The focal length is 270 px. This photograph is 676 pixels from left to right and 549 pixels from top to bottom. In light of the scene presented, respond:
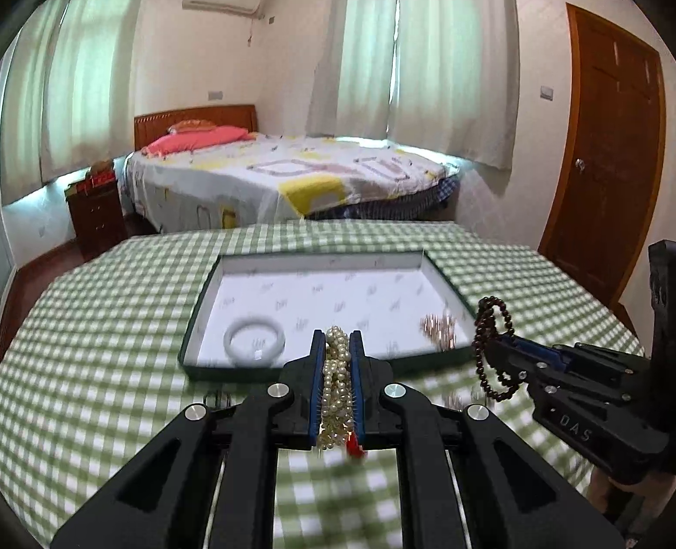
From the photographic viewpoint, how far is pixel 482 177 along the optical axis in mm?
1520

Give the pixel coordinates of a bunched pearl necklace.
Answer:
[336, 375]

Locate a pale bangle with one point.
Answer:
(254, 341)

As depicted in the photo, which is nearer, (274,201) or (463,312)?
(463,312)

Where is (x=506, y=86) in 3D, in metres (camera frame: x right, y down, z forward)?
(1.017, -1.133, 1.067)

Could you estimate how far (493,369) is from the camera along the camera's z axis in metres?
0.264

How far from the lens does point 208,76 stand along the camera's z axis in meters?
1.896

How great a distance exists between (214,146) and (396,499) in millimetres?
2204

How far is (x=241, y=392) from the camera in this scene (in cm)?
22.9

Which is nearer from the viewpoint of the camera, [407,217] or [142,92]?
[407,217]

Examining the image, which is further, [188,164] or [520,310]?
[188,164]

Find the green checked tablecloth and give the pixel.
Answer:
(99, 341)

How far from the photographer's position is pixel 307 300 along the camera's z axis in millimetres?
357

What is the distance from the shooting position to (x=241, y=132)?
78.92 inches

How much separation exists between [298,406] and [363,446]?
24mm

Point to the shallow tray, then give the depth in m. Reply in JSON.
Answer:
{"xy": [199, 323], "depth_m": 0.277}

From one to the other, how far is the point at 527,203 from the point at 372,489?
1844 millimetres

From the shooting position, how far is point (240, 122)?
240.1 cm

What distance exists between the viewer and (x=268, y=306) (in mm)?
341

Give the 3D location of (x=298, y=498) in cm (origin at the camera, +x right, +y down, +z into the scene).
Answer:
(-3.0, 17.0, 14.9)

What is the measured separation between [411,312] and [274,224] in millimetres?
385
